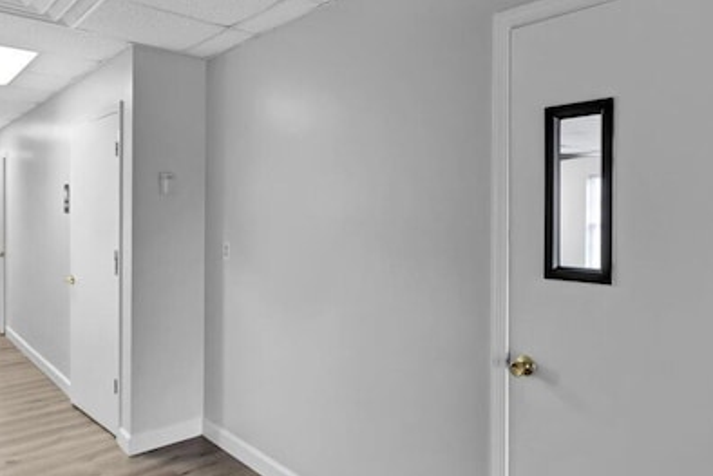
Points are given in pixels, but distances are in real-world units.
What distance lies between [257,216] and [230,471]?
4.91ft

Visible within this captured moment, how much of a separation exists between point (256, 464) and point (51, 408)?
6.80ft

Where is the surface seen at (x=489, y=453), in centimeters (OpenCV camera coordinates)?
(49, 78, 210)

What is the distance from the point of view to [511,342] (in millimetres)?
1988

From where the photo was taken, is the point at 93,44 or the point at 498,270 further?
the point at 93,44

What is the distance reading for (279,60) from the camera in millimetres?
3134

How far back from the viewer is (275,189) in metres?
3.18

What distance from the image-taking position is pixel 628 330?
1673mm

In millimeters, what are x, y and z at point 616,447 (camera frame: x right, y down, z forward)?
(780, 627, 1716)

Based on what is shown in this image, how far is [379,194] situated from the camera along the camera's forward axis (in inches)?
100

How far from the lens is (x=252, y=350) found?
343cm

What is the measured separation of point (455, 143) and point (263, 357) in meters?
1.80

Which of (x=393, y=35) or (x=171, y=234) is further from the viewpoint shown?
(x=171, y=234)

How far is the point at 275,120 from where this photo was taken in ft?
10.4

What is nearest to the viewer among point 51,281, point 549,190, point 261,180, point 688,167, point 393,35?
point 688,167

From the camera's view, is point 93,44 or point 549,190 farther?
point 93,44

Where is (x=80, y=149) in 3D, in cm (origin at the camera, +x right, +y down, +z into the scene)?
(-205, -67, 428)

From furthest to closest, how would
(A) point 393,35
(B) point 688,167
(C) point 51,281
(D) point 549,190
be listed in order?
1. (C) point 51,281
2. (A) point 393,35
3. (D) point 549,190
4. (B) point 688,167

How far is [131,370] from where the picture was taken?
3.63 m

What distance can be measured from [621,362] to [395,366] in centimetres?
103

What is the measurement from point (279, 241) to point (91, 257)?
5.80ft

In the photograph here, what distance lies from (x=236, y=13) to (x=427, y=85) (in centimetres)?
124

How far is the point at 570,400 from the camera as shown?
1822 millimetres
